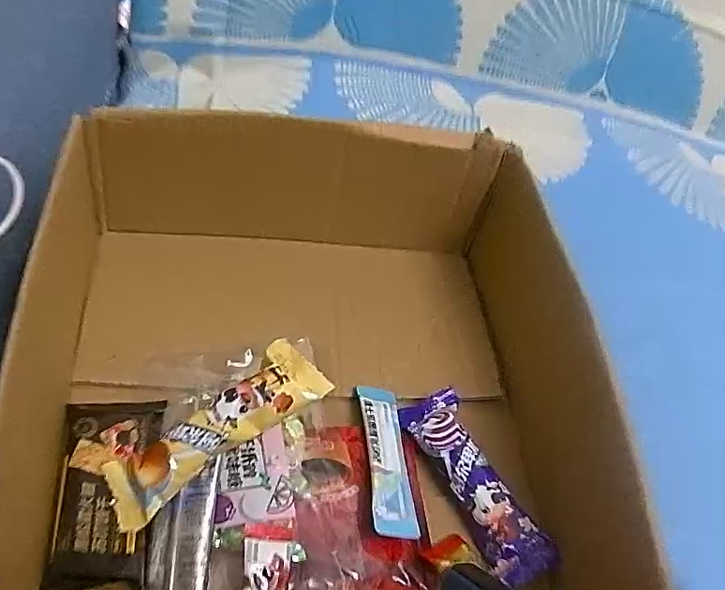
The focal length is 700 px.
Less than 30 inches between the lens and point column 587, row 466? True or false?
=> true
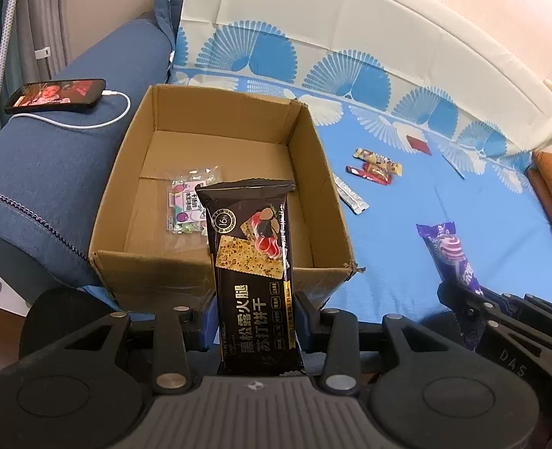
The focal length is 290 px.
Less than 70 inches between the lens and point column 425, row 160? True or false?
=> true
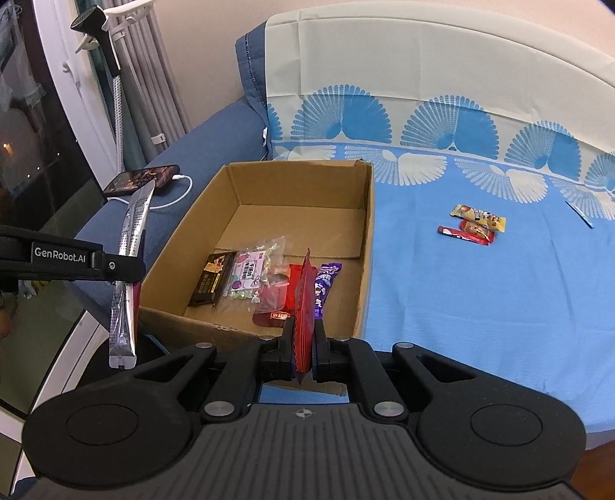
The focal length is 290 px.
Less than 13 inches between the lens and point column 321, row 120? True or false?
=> false
